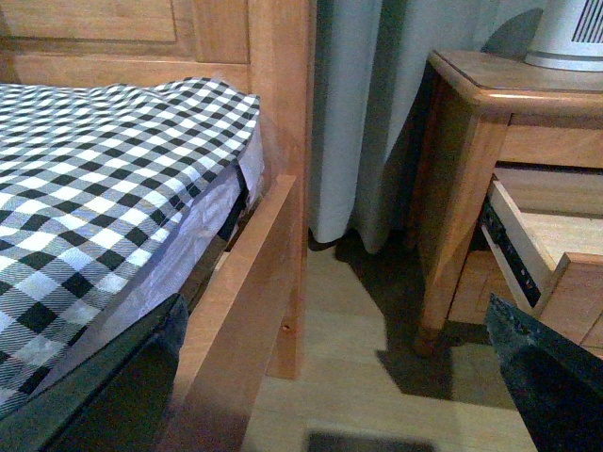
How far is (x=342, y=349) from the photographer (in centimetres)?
72.3

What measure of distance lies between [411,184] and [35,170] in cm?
83.0

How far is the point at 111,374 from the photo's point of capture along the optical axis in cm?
7.0

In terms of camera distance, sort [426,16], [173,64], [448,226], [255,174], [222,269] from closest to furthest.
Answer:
[222,269]
[255,174]
[173,64]
[448,226]
[426,16]

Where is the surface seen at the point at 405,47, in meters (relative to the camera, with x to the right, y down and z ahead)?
(0.199, -0.351, 0.712)

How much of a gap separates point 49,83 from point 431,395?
73.4 cm

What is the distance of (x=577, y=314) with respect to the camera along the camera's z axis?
34.6 cm

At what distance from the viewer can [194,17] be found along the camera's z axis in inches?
15.69

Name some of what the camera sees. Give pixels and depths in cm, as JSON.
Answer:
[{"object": "checked cover", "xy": [105, 180], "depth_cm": 22.1}]

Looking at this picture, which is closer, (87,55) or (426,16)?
(87,55)

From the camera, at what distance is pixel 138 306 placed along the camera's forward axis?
199mm

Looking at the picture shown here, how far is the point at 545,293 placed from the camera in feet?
1.12

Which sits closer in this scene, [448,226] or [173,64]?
[173,64]

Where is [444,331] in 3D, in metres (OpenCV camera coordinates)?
(0.290, 0.204, 0.759)

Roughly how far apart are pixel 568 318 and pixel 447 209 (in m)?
0.24

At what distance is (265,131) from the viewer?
418 millimetres

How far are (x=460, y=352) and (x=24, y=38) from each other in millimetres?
827

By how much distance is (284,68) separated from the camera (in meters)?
0.38
